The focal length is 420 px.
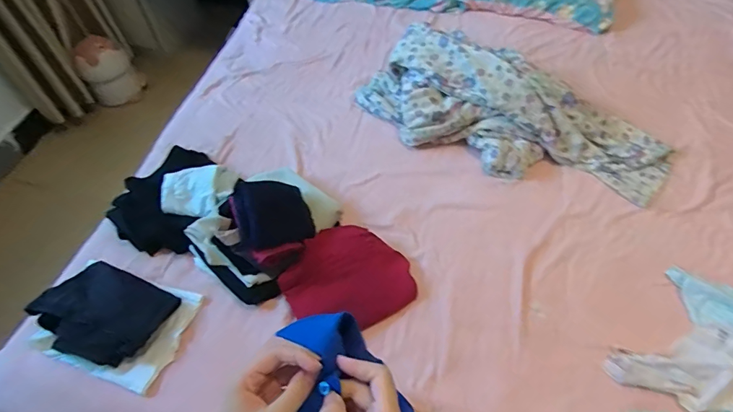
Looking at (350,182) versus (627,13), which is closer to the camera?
(350,182)

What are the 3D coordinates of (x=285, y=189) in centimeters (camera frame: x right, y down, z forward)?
(-18.7, -3.8, 96.6)

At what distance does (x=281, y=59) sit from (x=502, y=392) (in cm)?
123.2

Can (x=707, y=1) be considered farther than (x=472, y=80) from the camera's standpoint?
Yes

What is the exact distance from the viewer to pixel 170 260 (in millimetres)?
1020

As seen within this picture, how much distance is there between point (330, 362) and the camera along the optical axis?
363 mm

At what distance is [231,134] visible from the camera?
1.261 meters

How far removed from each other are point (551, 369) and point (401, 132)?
69.7 cm

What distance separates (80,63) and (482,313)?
199.0 cm

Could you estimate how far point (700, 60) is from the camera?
1356 mm

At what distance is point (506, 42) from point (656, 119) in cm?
52.9

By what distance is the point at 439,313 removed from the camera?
3.068ft

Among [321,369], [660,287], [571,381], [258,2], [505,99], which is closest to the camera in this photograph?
[321,369]

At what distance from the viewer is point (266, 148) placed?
48.37 inches

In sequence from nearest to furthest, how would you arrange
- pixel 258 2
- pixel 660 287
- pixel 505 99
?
pixel 660 287, pixel 505 99, pixel 258 2

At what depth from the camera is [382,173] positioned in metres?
1.177

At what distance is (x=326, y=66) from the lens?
144.9 centimetres

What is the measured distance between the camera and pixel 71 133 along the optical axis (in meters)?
1.912

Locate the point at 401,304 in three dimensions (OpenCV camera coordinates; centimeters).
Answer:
(7.6, 22.0, 94.4)

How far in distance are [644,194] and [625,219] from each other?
118 millimetres

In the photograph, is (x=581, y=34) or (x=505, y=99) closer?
(x=505, y=99)

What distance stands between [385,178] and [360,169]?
3.07 inches

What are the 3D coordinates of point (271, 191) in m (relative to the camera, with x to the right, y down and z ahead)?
(-0.219, -0.033, 0.962)
